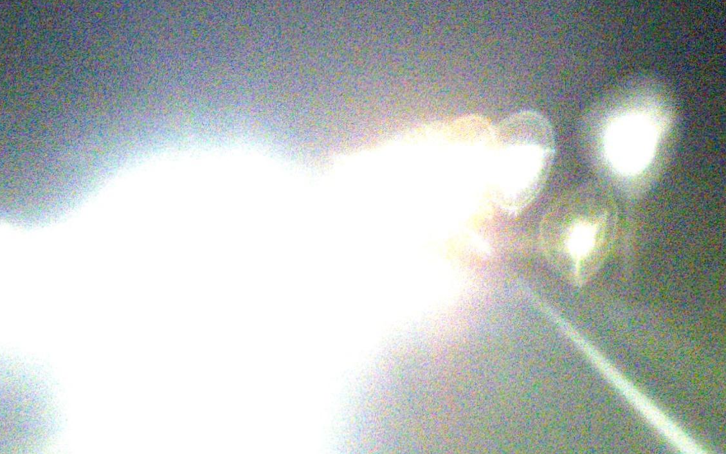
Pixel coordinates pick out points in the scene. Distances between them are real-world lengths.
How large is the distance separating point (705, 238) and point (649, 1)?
155 inches

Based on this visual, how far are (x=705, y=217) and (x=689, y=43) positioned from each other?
2833mm

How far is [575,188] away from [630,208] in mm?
948

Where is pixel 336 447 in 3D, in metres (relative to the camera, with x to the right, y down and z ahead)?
(-0.15, 1.26, 12.69)

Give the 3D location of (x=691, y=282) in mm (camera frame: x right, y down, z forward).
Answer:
(5370, 902, 35855)

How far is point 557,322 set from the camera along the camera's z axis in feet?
119

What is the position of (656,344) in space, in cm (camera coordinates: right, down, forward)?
(481, 191, 3589)

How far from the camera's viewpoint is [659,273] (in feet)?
118

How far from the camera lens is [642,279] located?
3598 centimetres

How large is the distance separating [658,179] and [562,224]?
173 centimetres

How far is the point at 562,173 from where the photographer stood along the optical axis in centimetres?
3604

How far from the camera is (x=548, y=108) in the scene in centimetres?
3606

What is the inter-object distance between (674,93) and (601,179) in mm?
1829

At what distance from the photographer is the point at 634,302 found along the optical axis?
3593 cm

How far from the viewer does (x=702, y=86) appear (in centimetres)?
3579

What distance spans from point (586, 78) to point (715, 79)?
211cm

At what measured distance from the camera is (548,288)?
119ft

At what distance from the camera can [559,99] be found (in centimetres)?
3606
